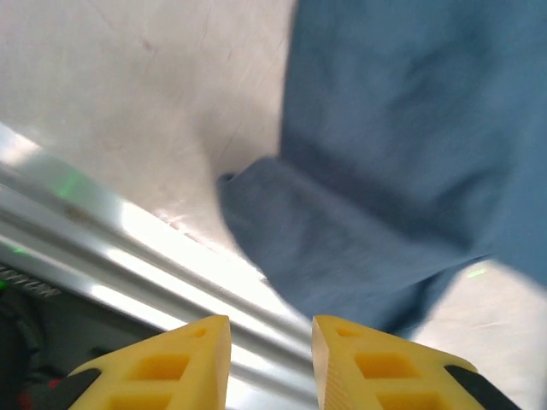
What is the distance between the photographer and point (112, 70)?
0.122 meters

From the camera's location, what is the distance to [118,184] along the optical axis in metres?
0.136

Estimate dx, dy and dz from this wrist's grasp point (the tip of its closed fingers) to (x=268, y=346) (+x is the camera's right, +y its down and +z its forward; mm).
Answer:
(-1, 47, 103)

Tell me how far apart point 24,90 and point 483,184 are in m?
0.228

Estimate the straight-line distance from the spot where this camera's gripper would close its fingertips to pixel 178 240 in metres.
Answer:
0.079

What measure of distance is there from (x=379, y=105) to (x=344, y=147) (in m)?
0.026

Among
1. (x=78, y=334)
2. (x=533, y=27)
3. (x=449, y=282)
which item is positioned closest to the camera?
(x=78, y=334)

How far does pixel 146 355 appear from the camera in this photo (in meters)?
0.069

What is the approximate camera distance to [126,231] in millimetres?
150

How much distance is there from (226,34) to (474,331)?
0.259 metres

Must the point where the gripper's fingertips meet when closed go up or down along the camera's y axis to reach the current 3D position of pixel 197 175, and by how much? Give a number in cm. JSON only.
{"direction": "up", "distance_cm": 4.8}

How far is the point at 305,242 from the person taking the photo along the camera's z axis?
163 millimetres

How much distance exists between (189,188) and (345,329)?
9.3cm

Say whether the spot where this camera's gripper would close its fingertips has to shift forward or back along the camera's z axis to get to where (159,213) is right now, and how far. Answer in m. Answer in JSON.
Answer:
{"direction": "forward", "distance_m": 0.053}

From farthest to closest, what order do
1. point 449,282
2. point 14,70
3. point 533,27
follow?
point 449,282
point 533,27
point 14,70

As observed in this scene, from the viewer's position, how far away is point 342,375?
0.201ft

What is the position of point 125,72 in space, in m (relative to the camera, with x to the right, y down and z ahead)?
(-0.053, -0.050, 0.124)

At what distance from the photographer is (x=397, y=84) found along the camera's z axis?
0.520 ft

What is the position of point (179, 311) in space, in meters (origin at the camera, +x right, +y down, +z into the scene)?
(-0.045, 0.054, 0.171)

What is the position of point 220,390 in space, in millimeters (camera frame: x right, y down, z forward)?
(-11, 42, 77)

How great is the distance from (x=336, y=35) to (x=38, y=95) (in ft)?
0.388

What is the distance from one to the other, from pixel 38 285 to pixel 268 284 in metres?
0.103

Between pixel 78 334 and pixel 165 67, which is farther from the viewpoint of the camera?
pixel 78 334

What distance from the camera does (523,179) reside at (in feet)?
0.675

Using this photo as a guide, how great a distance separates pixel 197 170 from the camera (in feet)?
0.474

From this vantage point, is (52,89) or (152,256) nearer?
(52,89)

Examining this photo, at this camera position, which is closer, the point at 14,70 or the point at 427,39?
the point at 14,70
